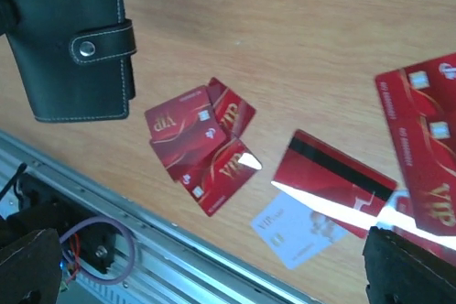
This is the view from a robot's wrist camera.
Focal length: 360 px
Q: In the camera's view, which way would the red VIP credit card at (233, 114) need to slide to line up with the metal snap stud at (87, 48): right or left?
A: left
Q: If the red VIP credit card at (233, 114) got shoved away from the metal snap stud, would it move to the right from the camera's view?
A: yes
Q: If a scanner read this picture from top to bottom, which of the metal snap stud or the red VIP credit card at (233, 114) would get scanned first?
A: the metal snap stud
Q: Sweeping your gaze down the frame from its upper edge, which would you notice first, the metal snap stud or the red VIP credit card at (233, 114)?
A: the metal snap stud
